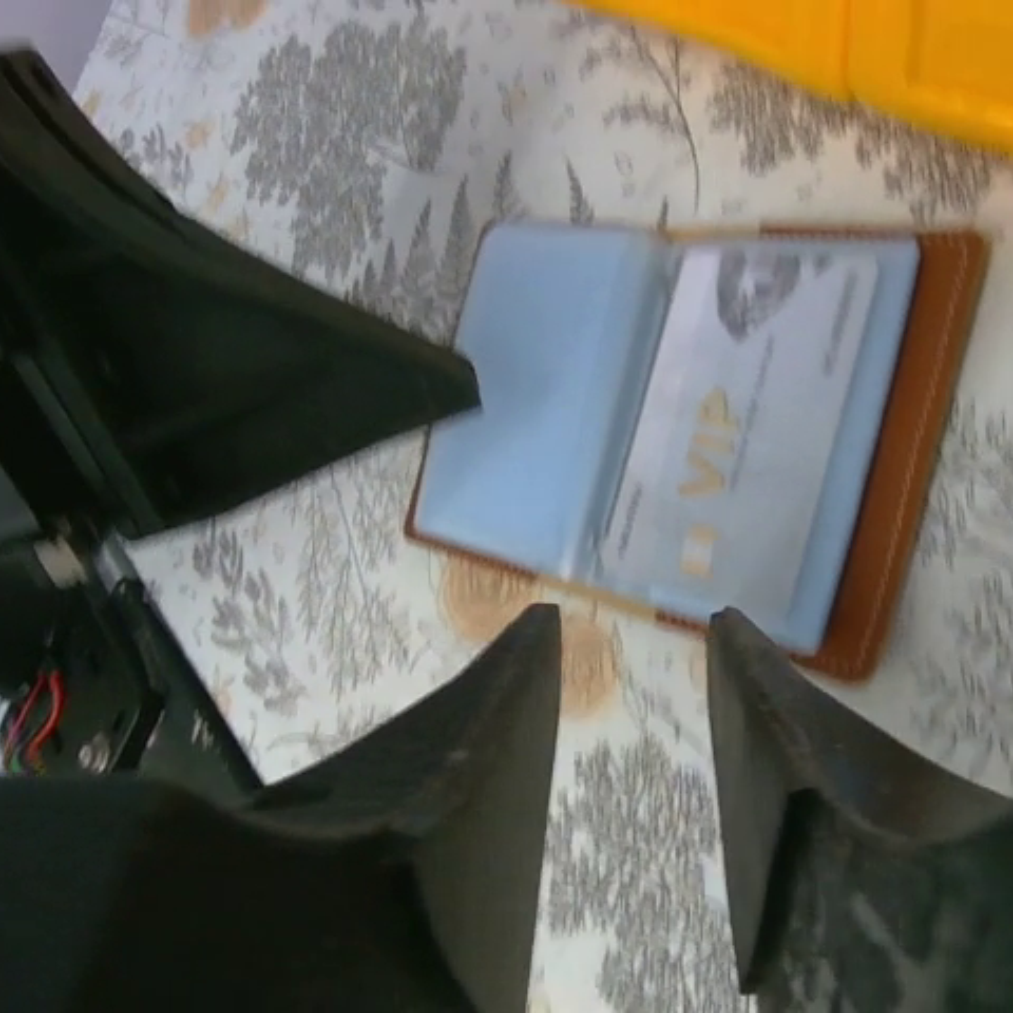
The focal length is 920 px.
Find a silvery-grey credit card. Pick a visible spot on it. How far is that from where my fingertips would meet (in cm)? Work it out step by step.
Where the fingertips would meet: pixel (632, 629), depth ~ 14.9 cm
Silvery-grey credit card: pixel (762, 336), depth ~ 21.8 cm
Forward = object depth - fingertip depth = 21.8 - 14.9 = 6.9 cm
Right of the fingertips ~ 3.1 cm
Down from the fingertips ~ -6.1 cm
Total distance = sqrt(forward**2 + right**2 + down**2) = sqrt(6.9**2 + 3.1**2 + (-6.1)**2) = 9.7 cm
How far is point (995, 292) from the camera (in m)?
0.199
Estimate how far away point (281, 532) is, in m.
0.333
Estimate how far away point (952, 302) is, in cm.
19.8
